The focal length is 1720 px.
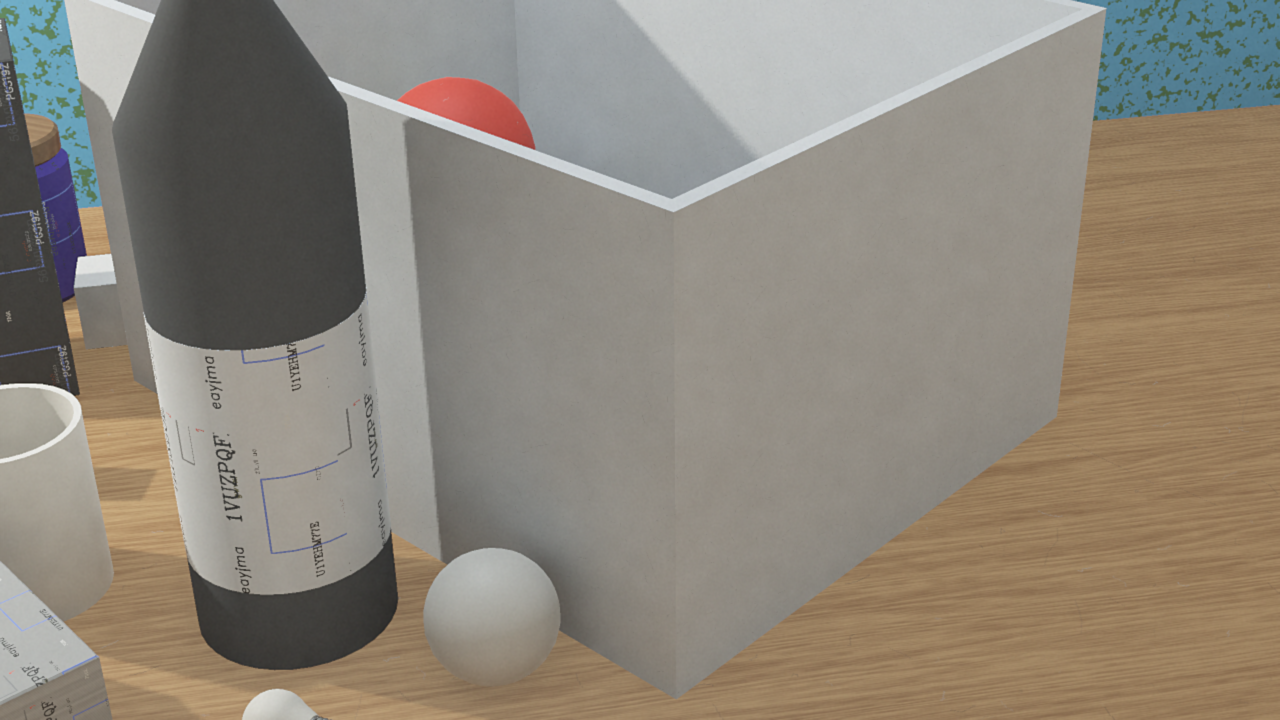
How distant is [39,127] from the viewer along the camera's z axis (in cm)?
99.9

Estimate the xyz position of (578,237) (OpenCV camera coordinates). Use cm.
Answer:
(-2.3, -4.6, 64.1)

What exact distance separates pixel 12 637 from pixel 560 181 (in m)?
0.266

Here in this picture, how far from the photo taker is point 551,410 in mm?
693

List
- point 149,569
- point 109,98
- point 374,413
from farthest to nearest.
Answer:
point 109,98 → point 149,569 → point 374,413

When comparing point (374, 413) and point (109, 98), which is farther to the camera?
point (109, 98)

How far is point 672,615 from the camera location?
0.689 m

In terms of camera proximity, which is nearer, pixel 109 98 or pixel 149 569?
pixel 149 569

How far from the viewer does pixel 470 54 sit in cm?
104.4

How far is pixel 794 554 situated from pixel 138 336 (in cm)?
39.4

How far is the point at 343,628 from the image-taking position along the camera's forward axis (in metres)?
0.729

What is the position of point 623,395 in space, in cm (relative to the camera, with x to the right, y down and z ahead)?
(-0.6, 1.4, 65.8)

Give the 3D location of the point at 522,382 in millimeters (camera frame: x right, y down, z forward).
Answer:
(-48, 9, 700)

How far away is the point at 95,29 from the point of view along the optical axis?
2.729ft

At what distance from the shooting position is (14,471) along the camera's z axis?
0.718 metres

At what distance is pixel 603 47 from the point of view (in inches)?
40.10

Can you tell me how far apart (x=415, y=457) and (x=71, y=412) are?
0.153 metres

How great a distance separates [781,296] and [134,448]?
389 millimetres

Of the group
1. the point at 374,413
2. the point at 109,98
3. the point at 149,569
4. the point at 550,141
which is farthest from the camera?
the point at 550,141

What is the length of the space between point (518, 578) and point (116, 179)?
1.099 ft

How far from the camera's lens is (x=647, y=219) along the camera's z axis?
2.007 feet

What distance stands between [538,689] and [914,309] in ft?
0.755

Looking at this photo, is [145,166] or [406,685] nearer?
[145,166]
